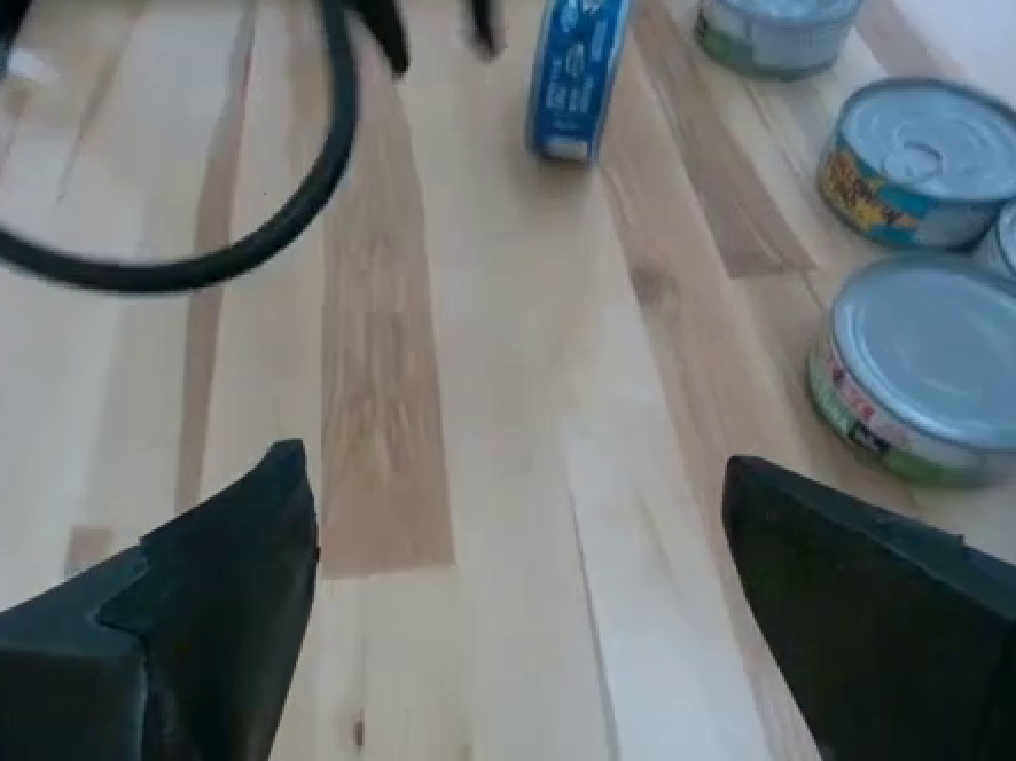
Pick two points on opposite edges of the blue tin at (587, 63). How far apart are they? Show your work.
Real size ≈ 3.6 cm
Endpoints: (537, 54), (618, 70)
Apparent size = sqrt((618 - 537)^2 + (70 - 54)^2) = 83 px
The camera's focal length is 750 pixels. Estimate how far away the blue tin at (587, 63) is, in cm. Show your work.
Depth = focal length * real size / apparent size = 750 * 3.6 / 83 = 32.5 cm
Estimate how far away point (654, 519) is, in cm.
26.4
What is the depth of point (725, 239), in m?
0.342
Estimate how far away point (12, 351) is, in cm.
31.3
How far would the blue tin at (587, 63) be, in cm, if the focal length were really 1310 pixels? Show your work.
Depth = focal length * real size / apparent size = 1310 * 3.6 / 83 = 56.8 cm
